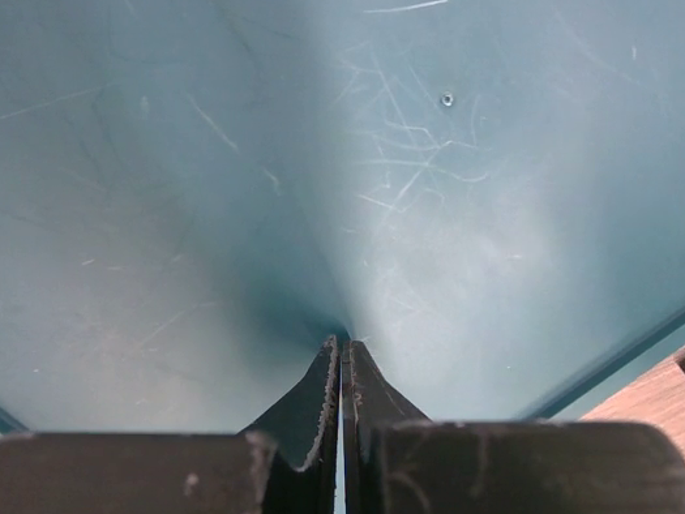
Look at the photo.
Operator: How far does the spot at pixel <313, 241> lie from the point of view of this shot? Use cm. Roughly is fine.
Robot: Somewhere near 14 centimeters.
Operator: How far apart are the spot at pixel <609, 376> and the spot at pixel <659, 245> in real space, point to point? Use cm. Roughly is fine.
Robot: I'd say 5 centimeters.
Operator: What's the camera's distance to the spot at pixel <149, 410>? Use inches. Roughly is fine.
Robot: 6 inches from the camera.
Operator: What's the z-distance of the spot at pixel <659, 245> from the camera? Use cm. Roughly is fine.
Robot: The depth is 16 centimeters.
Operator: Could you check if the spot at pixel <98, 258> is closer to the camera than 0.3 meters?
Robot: Yep
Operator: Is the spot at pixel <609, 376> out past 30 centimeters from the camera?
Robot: Nope
